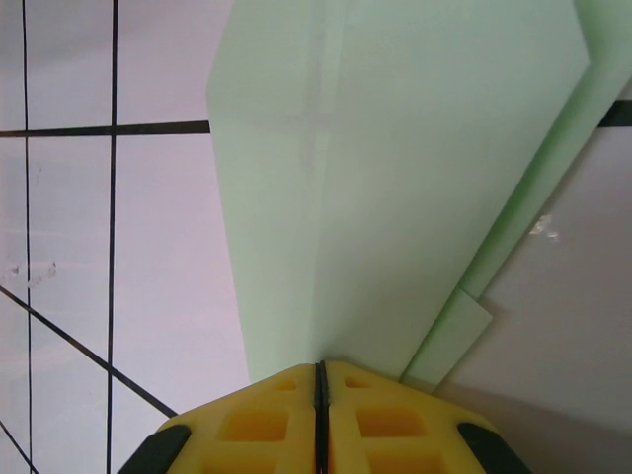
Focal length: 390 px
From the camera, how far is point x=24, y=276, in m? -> about 0.227 m
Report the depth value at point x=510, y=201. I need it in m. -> about 0.068 m
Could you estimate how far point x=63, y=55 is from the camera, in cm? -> about 17.7 cm
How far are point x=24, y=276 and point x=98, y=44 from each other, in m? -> about 0.148 m
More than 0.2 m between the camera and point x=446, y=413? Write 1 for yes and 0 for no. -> 0
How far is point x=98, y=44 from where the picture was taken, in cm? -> about 15.6 cm
